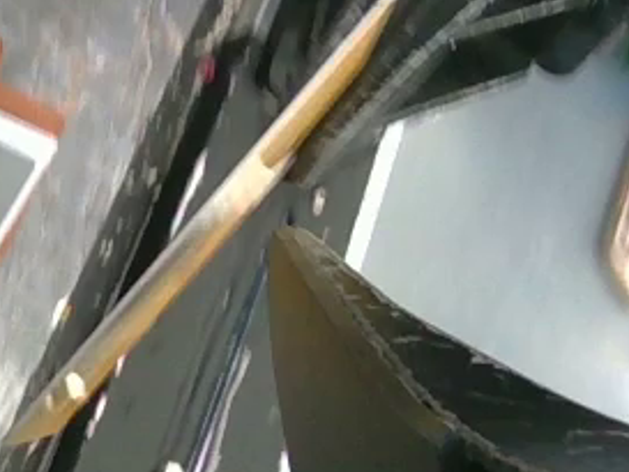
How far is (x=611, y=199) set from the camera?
2.664ft

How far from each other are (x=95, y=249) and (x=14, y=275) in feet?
0.143

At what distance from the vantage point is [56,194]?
0.401 meters

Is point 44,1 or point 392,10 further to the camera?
point 44,1

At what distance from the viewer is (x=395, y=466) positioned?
0.088 metres

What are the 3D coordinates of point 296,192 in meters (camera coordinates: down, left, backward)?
(-0.023, 0.011, -0.516)

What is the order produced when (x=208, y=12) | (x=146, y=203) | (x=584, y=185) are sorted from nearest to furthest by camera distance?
1. (x=146, y=203)
2. (x=208, y=12)
3. (x=584, y=185)

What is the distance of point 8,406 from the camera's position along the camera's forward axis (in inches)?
14.92

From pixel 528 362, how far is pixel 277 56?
0.954 ft

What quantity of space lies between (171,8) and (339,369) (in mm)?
379

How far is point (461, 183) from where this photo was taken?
648mm

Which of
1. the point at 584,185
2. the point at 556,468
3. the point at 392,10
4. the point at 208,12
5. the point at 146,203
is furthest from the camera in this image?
the point at 584,185

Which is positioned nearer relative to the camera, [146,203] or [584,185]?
[146,203]

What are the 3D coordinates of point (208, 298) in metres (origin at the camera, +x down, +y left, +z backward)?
(0.029, 0.050, -0.468)

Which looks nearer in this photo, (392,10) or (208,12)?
(392,10)

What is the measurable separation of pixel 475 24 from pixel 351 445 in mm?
121

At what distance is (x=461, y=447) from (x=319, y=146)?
114 millimetres

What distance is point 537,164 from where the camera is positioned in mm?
726

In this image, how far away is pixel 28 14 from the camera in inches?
15.46

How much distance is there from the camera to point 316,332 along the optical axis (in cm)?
11.5

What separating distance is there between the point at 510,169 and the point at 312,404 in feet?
1.950

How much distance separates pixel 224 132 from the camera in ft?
1.584

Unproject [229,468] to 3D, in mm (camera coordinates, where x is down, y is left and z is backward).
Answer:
(105, 41, -468)
